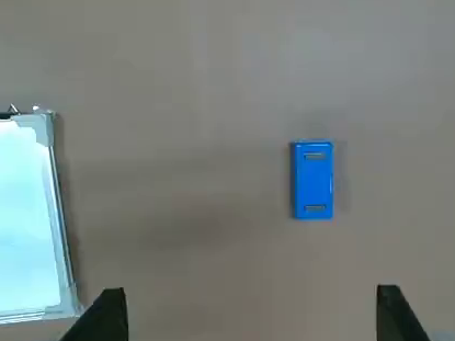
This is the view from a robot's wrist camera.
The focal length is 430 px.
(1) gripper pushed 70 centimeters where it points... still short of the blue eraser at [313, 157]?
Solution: No
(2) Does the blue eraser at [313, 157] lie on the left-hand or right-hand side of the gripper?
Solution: Right
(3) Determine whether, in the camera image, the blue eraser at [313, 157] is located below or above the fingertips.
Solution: Above
